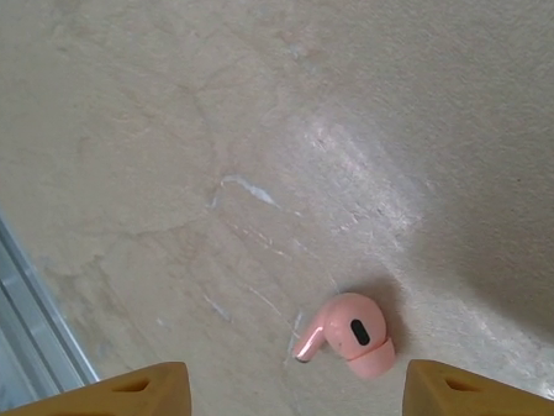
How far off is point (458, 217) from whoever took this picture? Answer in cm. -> approximately 10.8 cm
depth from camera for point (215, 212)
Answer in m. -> approximately 0.159 m
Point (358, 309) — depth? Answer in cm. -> approximately 11.9 cm
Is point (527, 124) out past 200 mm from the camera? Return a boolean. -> false
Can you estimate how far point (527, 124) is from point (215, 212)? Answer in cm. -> approximately 9.6 cm
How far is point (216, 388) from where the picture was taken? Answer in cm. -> approximately 17.7 cm
